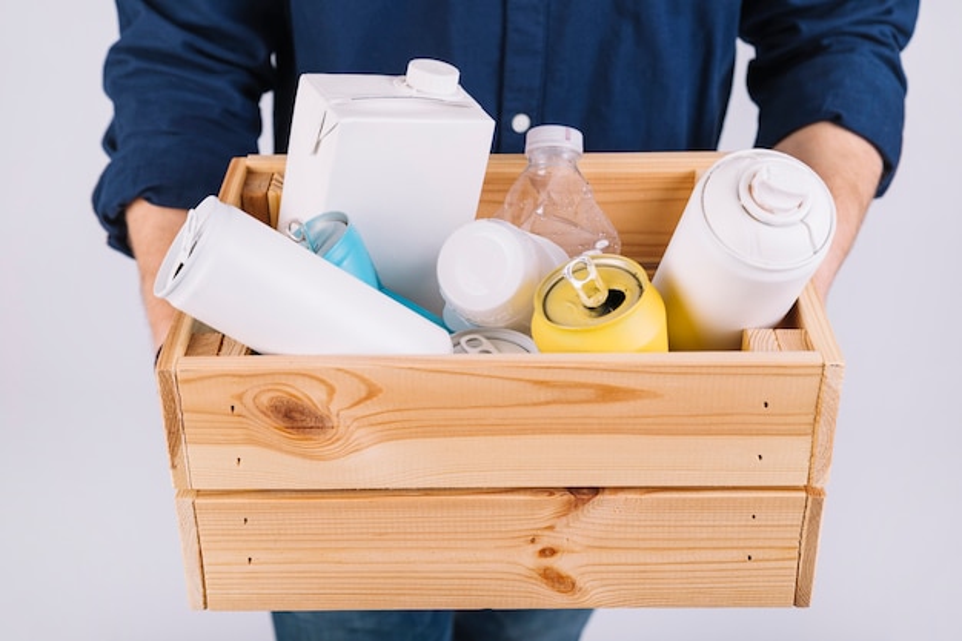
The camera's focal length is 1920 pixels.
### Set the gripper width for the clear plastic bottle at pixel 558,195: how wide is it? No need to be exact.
Maybe 3 inches.

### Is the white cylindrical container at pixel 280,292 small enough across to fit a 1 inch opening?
No

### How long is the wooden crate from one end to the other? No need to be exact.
It comes to about 13 inches.

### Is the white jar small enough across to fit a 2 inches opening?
No

